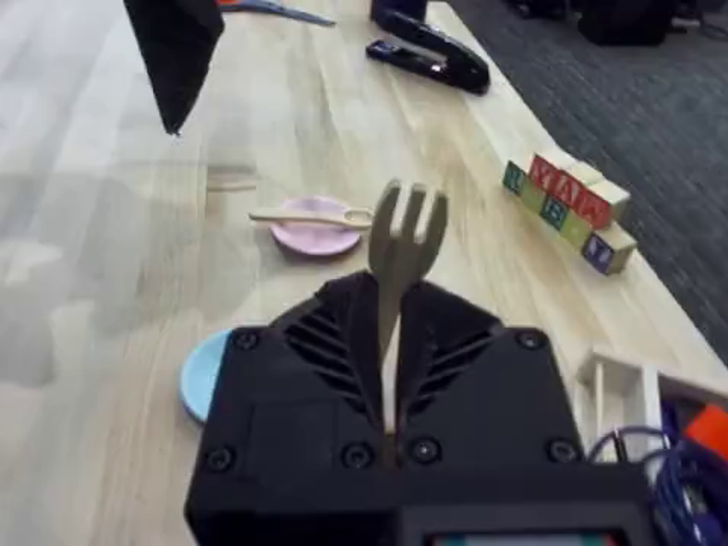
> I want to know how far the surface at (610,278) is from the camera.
about 495 millimetres
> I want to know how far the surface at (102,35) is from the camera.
about 760 millimetres
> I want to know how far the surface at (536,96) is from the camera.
about 2714 millimetres
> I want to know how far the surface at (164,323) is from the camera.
about 407 millimetres
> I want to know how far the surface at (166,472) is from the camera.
about 326 millimetres
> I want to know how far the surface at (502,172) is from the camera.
about 606 millimetres
